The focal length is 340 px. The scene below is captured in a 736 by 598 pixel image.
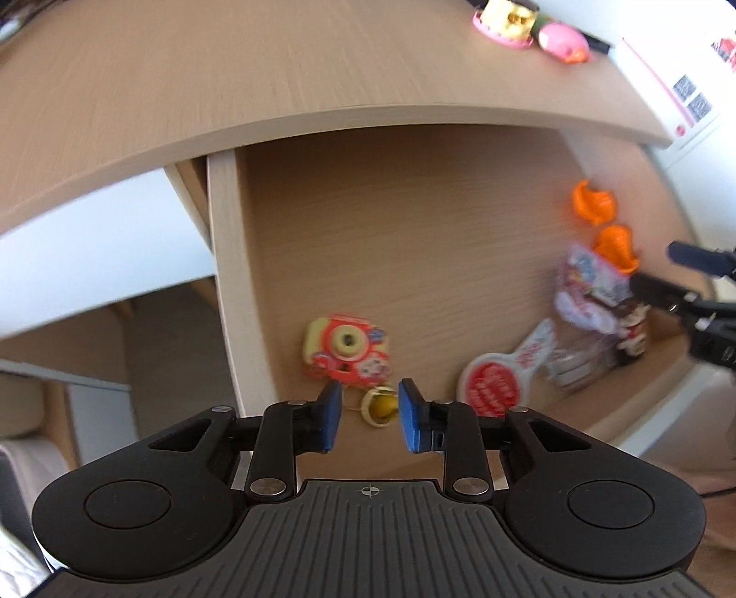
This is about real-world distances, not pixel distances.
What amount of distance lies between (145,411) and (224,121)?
94.5 cm

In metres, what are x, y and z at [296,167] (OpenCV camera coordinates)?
(-0.066, -0.127, 0.293)

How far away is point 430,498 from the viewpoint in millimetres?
58

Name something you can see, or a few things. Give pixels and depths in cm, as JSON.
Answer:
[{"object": "red-and-white tag", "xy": [494, 384], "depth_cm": 24.9}]

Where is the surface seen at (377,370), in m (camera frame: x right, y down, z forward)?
(0.006, 0.044, 0.235)

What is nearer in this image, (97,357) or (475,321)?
(475,321)

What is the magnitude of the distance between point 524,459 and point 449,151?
0.327 metres

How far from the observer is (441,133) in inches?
13.05

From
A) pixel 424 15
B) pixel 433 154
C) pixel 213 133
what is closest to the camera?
pixel 213 133

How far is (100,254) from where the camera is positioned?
0.773 feet

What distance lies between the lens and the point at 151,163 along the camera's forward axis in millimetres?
167

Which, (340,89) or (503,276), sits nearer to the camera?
(340,89)

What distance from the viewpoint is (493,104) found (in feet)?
0.675

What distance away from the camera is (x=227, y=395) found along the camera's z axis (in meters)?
0.873

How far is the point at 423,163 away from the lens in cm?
31.7

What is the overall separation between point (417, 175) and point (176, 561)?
330 mm

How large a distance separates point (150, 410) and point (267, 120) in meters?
0.947

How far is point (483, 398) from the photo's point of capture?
0.244m
